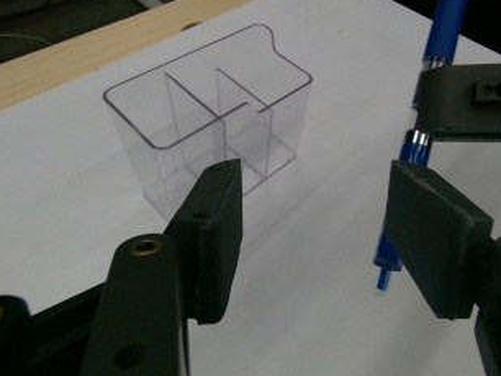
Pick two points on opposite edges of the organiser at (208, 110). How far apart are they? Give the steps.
True size ~ 11.3 cm
Edges: (191, 53), (252, 189)
Apparent size = sqrt((252 - 191)**2 + (189 - 53)**2) = 149 px
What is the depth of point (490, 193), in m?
0.32
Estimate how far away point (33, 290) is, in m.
0.23
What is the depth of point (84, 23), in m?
1.45
